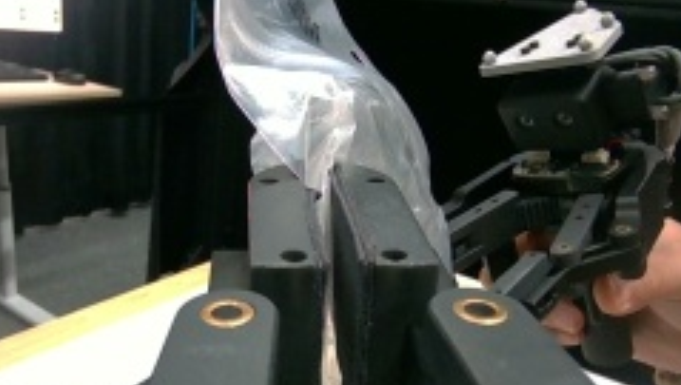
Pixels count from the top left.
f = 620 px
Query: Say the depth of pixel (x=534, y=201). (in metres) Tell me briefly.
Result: The estimated depth of pixel (x=534, y=201) from the camera is 0.300 m.
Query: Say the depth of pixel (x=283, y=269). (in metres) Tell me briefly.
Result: The estimated depth of pixel (x=283, y=269) from the camera is 0.085 m.
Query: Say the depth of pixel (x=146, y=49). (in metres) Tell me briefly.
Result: The estimated depth of pixel (x=146, y=49) from the camera is 2.472 m.
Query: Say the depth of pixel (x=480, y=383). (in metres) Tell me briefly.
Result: The estimated depth of pixel (x=480, y=383) from the camera is 0.064 m.
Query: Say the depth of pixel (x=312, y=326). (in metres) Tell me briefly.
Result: The estimated depth of pixel (x=312, y=326) from the camera is 0.088 m.
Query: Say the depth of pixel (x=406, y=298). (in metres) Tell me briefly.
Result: The estimated depth of pixel (x=406, y=298) from the camera is 0.085 m.
